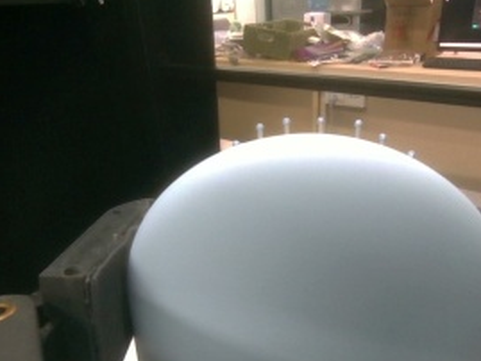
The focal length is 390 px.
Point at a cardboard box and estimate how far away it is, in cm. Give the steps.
Pixel: (412, 18)
Edges: (387, 17), (437, 21)
Size in pixels = √((437 - 387)² + (21 - 17)²) = 50 px
Physical size ≈ 19.9 cm
Depth = focal length × physical size / size in pixels = 390 × 19.9 / 50 = 155.2 cm
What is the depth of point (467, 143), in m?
1.419
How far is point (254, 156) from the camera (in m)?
0.076
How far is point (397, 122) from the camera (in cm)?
151.8
